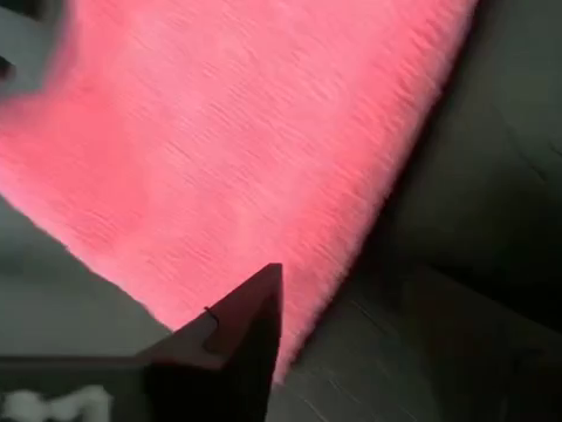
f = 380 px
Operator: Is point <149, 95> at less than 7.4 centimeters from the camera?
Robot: no
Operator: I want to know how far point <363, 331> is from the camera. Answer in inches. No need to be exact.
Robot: about 5 inches
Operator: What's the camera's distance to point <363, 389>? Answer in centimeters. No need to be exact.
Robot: about 13 centimeters
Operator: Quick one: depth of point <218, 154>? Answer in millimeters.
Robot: about 139 millimeters
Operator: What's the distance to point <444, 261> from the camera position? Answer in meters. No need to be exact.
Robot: about 0.11 meters
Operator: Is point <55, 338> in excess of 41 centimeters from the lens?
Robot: no
